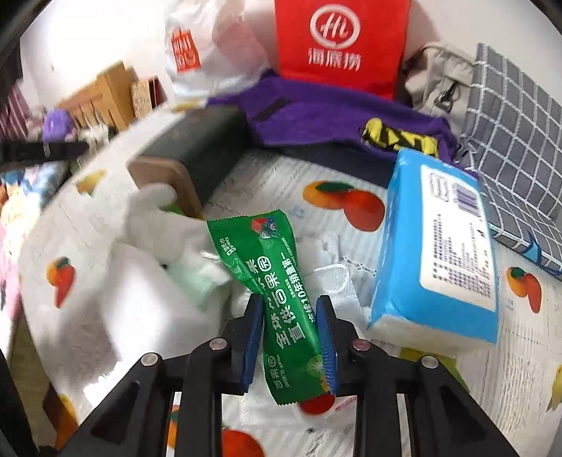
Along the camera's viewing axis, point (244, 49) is 0.337 m out.
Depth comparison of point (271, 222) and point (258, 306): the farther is point (271, 222).
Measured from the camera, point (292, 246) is 0.145 m away.
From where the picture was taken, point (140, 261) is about 0.118 m away.
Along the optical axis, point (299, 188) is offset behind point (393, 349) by 0.100 m.
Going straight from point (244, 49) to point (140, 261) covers 0.425 m.
